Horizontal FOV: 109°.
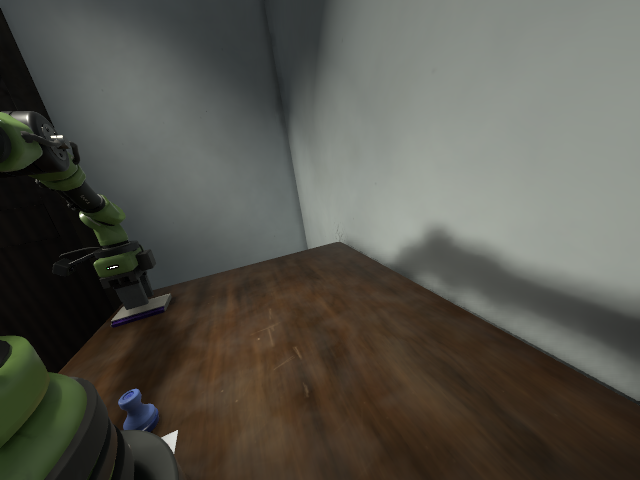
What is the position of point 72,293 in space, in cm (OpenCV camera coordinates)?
(-110.5, 23.9, 101.9)

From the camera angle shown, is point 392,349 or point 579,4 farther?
point 392,349

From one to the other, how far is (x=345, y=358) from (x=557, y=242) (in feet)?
0.87

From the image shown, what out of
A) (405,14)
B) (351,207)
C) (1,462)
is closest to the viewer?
(1,462)

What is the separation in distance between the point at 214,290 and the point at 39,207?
0.98 m

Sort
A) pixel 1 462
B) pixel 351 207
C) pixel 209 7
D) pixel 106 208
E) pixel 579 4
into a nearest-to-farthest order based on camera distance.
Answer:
1. pixel 1 462
2. pixel 579 4
3. pixel 106 208
4. pixel 351 207
5. pixel 209 7

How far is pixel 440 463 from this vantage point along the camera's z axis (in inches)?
7.10

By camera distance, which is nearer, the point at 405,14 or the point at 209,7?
the point at 405,14

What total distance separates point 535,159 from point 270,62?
3.683 feet

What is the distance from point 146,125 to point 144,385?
99.3cm

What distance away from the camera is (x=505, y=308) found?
0.983 feet

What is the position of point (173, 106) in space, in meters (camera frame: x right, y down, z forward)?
(-0.590, -0.537, 0.919)

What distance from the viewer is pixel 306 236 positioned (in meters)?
1.22

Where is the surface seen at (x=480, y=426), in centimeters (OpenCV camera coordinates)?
(14.1, 16.3, 20.0)

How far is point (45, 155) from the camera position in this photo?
0.816ft

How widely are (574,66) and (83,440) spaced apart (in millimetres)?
423

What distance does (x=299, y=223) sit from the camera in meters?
1.21

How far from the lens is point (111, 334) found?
428 mm

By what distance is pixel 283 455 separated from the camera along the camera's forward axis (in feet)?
0.66

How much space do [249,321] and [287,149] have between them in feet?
3.00

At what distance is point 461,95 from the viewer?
0.29 metres

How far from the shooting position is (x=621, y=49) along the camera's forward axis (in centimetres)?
17.0

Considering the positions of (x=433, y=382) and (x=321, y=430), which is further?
(x=433, y=382)
